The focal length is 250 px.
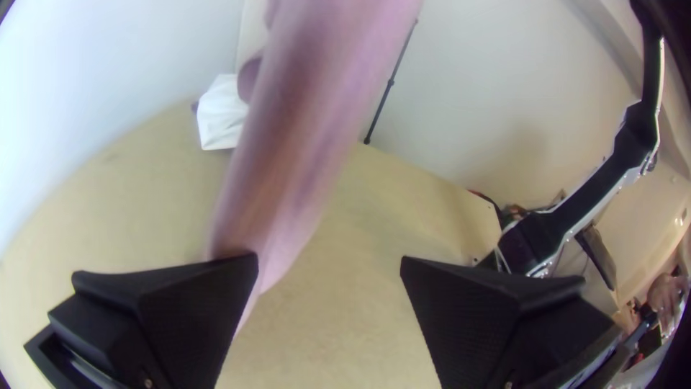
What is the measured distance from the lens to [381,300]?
0.872 ft

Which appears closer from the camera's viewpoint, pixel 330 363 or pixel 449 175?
pixel 330 363

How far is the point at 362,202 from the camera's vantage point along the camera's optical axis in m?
0.376

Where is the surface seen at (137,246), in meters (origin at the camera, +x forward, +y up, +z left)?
(0.223, -0.055, 0.221)

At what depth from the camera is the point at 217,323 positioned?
70 millimetres

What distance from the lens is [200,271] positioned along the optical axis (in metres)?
0.066

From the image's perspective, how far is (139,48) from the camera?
0.351m

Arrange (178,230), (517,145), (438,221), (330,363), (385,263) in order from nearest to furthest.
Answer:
(330,363)
(178,230)
(385,263)
(438,221)
(517,145)

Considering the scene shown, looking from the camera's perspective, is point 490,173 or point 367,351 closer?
point 367,351

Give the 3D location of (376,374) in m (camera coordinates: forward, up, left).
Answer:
(0.201, -0.175, -0.049)

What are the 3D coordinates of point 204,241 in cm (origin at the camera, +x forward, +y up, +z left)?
(25.8, -4.9, 14.3)

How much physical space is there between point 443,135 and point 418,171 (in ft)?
2.796

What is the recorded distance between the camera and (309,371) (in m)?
0.191

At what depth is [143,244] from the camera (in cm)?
22.7

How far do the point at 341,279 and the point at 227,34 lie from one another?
0.804 m

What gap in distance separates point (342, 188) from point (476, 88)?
1.037 m

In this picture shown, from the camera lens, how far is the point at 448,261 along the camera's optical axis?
1.095 feet

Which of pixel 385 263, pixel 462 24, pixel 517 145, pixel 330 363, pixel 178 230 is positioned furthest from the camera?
pixel 517 145

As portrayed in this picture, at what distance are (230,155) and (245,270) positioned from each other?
0.320m

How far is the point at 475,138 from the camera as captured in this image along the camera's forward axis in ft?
3.819

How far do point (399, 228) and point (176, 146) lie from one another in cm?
38.5

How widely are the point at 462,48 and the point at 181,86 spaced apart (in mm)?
1104

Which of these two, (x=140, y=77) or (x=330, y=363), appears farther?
(x=140, y=77)
